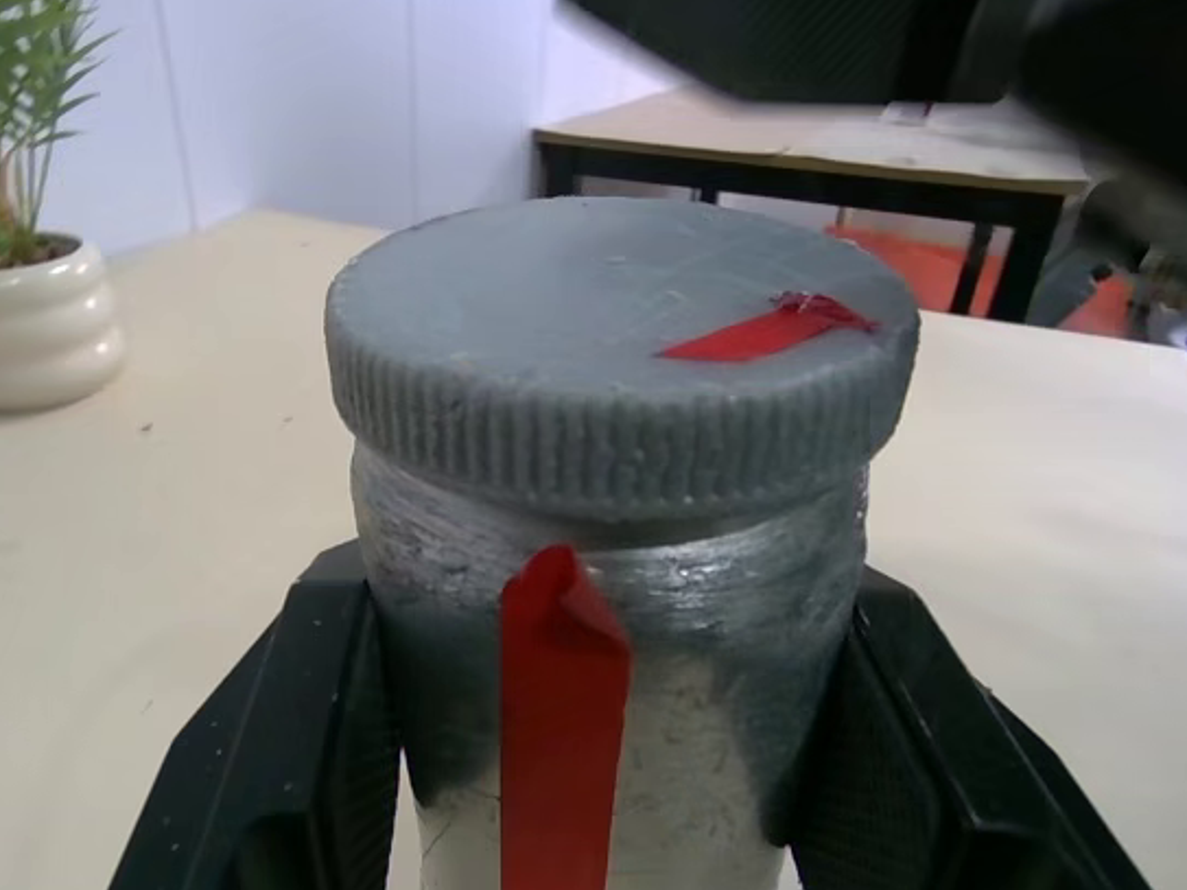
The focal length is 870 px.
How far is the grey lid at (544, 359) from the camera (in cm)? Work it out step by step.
Physical span: about 4.3 cm
Opposite edges: (331, 359), (912, 359)
Apparent span = 912 - 331 = 581 px
Distance from the camera = focal length * physical span / apparent span = 870 * 4.3 / 581 = 6.4 cm
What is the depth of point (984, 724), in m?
0.064
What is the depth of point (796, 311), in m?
0.067
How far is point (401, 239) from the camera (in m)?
0.084
